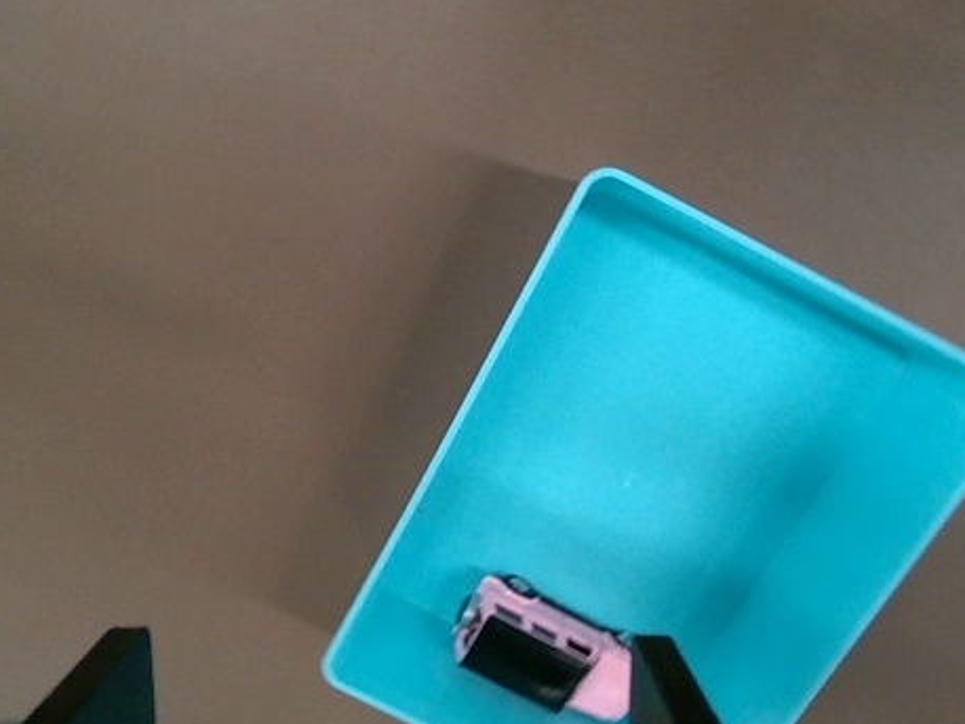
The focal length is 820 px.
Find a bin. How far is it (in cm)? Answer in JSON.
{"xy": [700, 394], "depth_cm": 50.0}
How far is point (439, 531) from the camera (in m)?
0.540
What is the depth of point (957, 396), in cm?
42.2
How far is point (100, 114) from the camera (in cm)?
49.9
